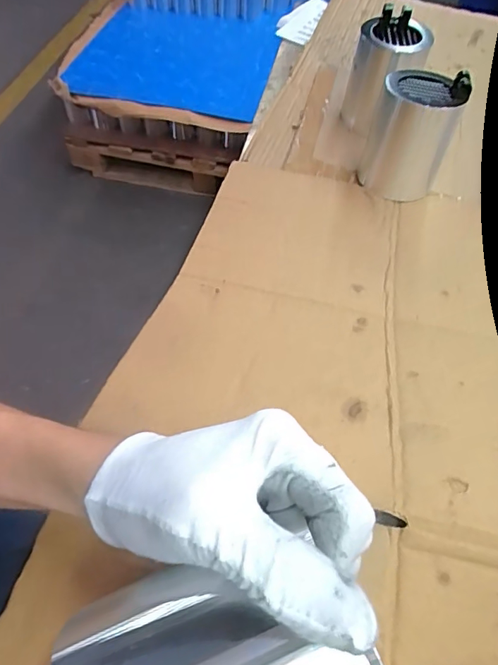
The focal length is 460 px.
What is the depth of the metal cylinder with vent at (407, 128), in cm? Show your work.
Edge pixels: (432, 72), (392, 201)
Real size ≈ 15.2 cm
Apparent size = sqrt((432 - 392)^2 + (201 - 72)^2) = 135 px
Depth = focal length * real size / apparent size = 460 * 15.2 / 135 = 51.8 cm
